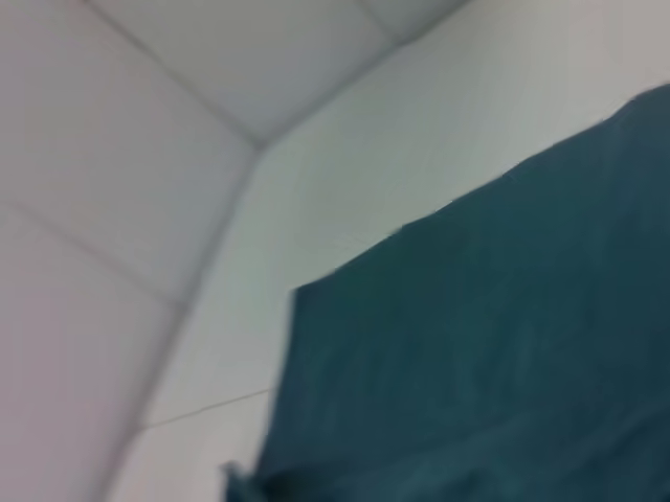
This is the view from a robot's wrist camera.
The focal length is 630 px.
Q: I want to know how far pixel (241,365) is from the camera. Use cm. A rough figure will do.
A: 77 cm
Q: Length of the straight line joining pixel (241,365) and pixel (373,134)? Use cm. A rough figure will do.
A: 36 cm
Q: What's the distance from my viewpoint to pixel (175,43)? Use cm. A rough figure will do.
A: 107 cm
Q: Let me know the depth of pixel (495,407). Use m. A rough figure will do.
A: 0.42 m
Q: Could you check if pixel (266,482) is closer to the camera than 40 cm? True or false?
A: false
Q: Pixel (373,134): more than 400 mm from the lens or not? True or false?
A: true
